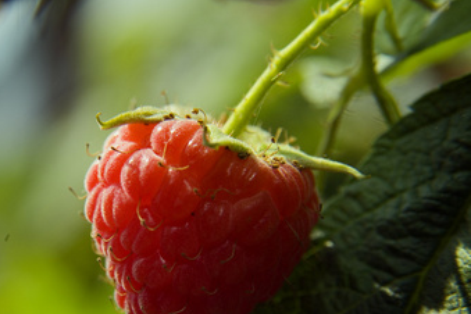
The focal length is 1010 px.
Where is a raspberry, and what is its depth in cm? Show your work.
Location: (193, 225)
Endpoints: (102, 156), (279, 286)
Apparent size = √((279 - 102)² + (286 - 156)²) = 220 px
Actual size ≈ 1.8 cm
Distance from the camera = focal length × actual size / apparent size = 1010 × 1.8 / 220 = 8.3 cm
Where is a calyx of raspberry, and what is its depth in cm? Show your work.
Location: (235, 143)
Endpoints: (99, 116), (363, 177)
Apparent size = √((363 - 99)² + (177 - 116)²) = 271 px
Actual size ≈ 2.2 cm
Distance from the camera = focal length × actual size / apparent size = 1010 × 2.2 / 271 = 8.2 cm
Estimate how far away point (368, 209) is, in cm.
8.7
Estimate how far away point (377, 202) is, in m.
0.087
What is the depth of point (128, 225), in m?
0.082
